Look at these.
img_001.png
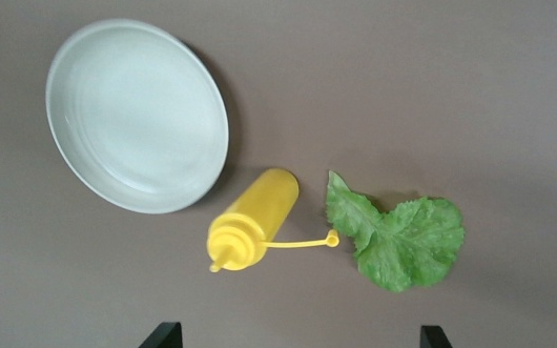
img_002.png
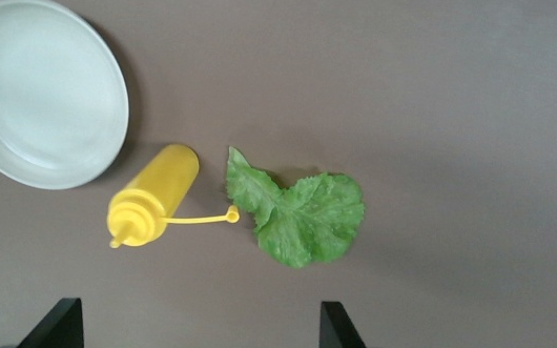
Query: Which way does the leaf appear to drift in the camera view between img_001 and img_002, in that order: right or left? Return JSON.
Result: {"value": "left"}
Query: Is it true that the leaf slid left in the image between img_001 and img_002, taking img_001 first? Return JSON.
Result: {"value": "yes"}
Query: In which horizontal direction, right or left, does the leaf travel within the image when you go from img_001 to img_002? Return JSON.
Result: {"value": "left"}
